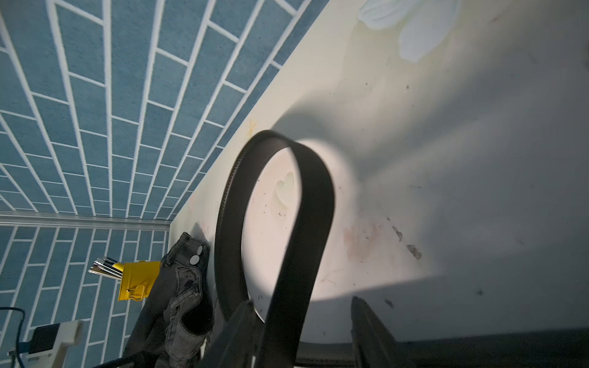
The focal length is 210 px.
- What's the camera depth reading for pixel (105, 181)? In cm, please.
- 49.9 centimetres
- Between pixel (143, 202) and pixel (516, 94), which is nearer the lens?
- pixel (516, 94)
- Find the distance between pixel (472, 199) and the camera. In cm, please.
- 9.5 centimetres
